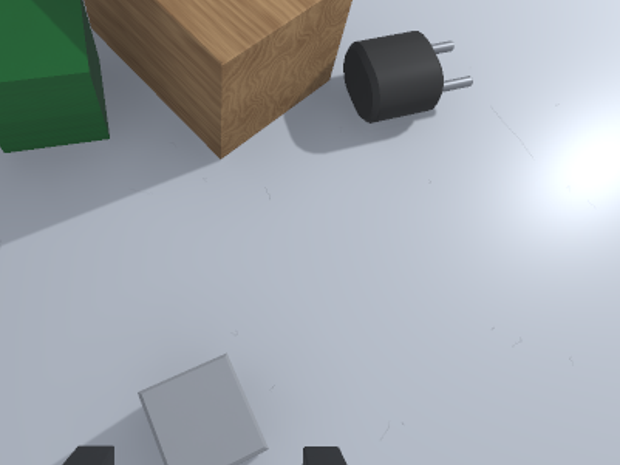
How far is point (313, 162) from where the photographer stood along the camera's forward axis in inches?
9.01

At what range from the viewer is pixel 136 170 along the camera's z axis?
0.21m

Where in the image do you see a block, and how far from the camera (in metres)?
(201,422), 0.158 metres

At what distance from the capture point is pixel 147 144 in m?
0.22

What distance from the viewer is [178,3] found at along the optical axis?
17.9 centimetres

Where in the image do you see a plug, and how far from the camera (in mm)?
[396, 76], 220 mm

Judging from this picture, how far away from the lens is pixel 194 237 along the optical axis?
0.21m

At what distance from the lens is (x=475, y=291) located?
0.711 ft

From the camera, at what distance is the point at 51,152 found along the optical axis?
213mm

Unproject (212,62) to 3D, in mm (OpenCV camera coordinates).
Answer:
(-31, -53, 176)

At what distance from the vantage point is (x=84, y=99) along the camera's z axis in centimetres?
19.4
